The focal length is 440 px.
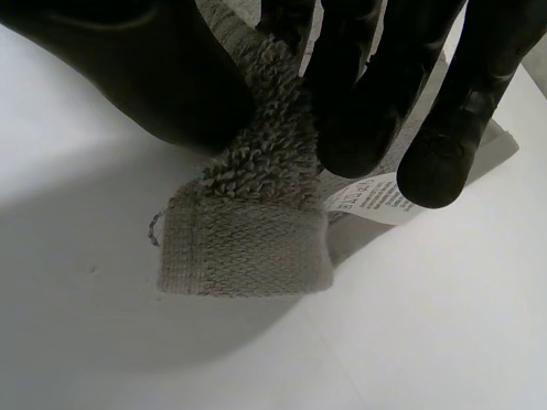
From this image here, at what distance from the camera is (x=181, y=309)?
0.530 ft

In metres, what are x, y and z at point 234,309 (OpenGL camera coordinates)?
(-0.015, -0.041, -0.173)

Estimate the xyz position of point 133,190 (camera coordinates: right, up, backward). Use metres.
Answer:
(-0.054, 0.006, -0.172)

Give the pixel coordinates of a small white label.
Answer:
[369, 194]

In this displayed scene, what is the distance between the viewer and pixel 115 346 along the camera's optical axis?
14.5 cm

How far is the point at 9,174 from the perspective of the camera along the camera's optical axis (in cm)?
15.0

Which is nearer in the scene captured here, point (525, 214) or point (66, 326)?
point (66, 326)

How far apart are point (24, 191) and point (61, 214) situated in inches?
0.54

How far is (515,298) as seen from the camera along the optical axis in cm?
28.9

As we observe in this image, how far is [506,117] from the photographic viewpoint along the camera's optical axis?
439 millimetres

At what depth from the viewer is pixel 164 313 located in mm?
158

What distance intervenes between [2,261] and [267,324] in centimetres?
9.6

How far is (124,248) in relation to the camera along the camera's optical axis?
16.0 cm

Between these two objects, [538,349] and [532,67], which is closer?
[538,349]

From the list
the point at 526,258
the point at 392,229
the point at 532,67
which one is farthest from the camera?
the point at 532,67

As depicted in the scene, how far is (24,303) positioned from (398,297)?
170mm

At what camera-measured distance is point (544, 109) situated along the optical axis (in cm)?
53.3
